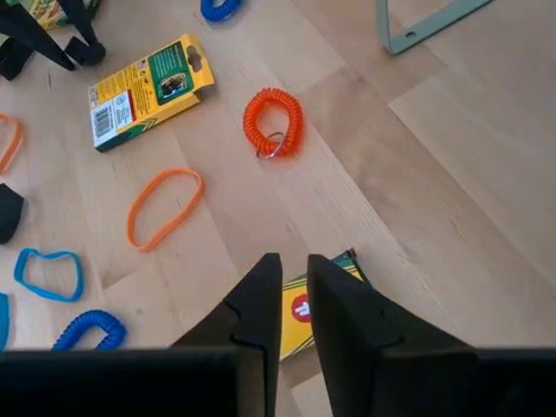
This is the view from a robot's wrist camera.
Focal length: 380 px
Query: From this vantage point, how far off is the point at (548, 341)? Answer in centimeters.
Result: 18.0
Query: Does the gap between the lens and the point at (185, 227) exceed 11 cm? Return a boolean.
Result: true
Query: The point at (48, 217) is how far from the camera? Answer in centimeters.
Result: 30.4
Query: Need to know the nearer one: the point at (320, 236) or the point at (499, 257).
Result: point at (499, 257)
Query: Camera distance of the point at (160, 227)? Answer in centimeters.
Result: 26.8
